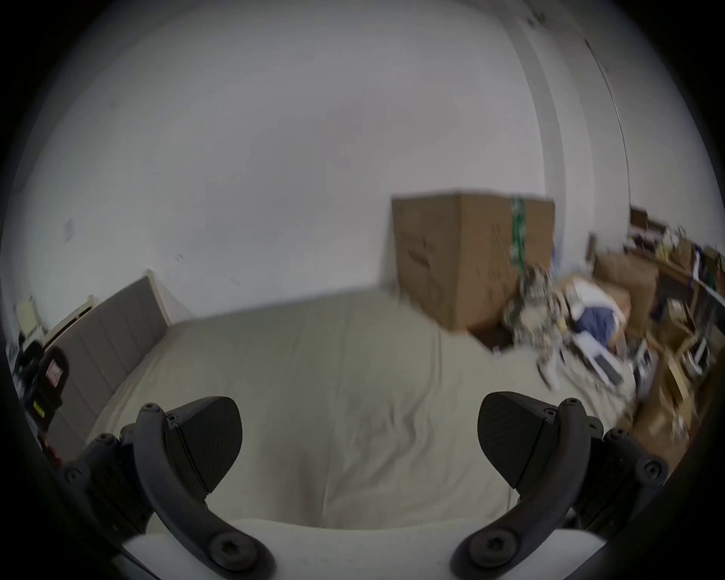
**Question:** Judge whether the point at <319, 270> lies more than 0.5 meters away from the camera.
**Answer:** Yep

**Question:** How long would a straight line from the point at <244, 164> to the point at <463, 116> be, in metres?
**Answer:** ~1.299 meters

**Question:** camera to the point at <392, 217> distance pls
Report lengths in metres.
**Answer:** ~1.124 meters

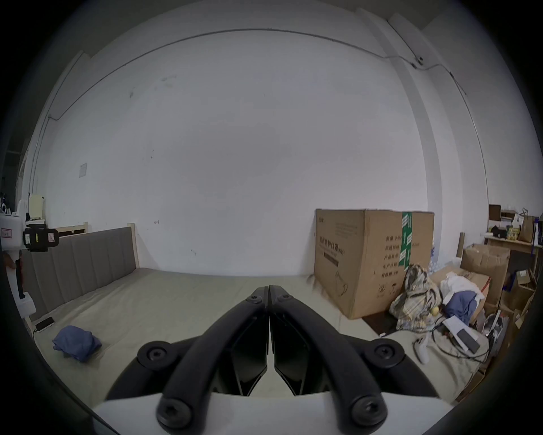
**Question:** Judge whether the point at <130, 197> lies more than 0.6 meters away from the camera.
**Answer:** Yep

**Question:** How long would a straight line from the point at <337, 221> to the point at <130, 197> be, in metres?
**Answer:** ~1.652 meters

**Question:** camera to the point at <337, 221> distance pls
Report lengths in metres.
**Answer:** ~0.814 meters

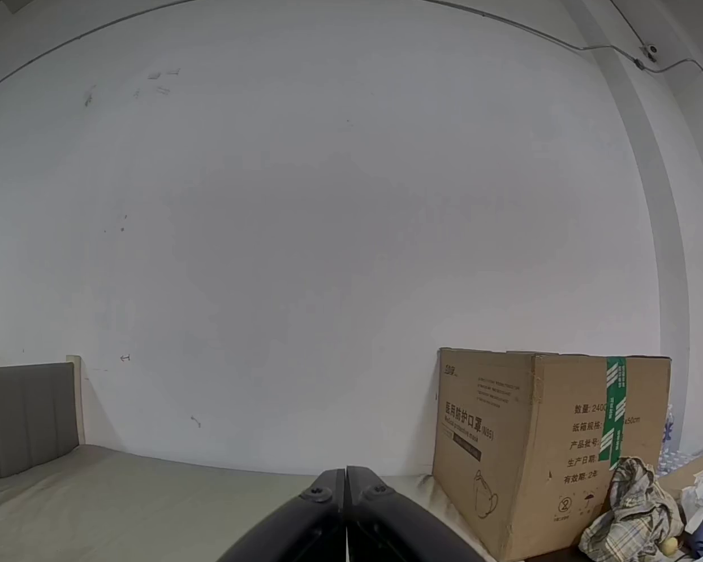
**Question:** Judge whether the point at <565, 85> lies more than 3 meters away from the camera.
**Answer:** Nope

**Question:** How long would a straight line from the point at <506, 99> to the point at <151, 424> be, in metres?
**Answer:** ~2.269 meters

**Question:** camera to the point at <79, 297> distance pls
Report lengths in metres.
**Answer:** ~1.116 meters

